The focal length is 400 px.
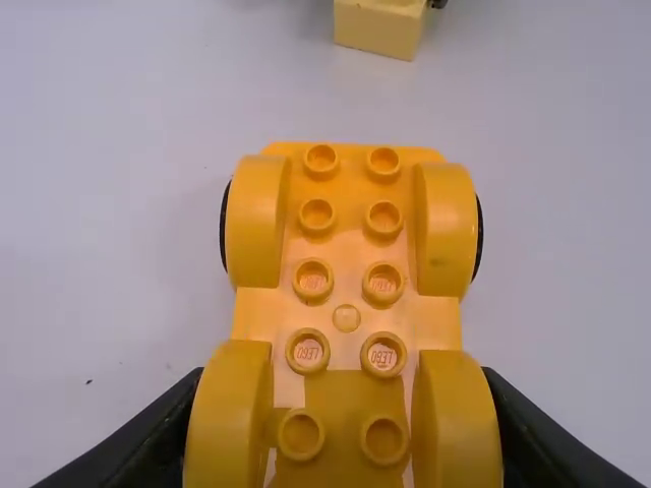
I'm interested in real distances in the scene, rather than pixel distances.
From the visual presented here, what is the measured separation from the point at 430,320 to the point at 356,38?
0.389 ft

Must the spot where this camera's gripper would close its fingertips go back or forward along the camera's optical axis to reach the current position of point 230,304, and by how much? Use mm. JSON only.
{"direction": "forward", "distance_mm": 26}

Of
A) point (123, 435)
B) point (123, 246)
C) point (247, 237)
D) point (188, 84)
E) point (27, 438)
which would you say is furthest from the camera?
point (188, 84)

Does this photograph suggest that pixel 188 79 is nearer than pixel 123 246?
No

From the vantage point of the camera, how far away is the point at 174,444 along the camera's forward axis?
6.0cm

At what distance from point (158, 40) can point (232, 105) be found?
0.05 metres

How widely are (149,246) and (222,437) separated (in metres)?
0.08

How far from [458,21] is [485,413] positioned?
15.8 cm

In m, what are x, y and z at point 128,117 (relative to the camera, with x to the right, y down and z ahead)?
(-0.079, -0.050, 0.152)

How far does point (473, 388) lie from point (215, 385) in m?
0.05

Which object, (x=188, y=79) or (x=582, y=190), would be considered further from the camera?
(x=188, y=79)

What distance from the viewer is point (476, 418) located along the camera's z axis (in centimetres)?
7.0

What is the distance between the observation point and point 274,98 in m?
0.15

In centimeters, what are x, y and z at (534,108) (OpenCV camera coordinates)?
(7.4, -5.2, 14.6)

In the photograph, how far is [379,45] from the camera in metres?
0.15

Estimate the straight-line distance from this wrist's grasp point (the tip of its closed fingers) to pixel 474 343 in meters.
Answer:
0.04

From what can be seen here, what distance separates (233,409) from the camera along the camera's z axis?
2.75 inches

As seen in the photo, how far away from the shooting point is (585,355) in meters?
0.11

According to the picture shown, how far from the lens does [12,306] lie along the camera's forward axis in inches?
4.87

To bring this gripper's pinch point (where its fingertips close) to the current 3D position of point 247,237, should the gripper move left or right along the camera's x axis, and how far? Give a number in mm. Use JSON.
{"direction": "left", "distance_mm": 19}

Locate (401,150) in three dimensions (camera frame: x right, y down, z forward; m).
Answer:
(0.018, -0.026, 0.105)

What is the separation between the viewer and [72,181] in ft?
0.46

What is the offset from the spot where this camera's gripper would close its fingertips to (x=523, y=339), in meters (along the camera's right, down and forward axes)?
(0.054, -0.008, 0.018)

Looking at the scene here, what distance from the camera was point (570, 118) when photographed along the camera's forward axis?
0.469 ft

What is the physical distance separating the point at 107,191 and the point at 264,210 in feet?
0.28

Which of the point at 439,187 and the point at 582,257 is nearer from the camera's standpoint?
the point at 439,187

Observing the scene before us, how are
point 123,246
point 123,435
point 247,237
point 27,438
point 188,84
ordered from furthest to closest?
point 188,84, point 123,246, point 27,438, point 247,237, point 123,435
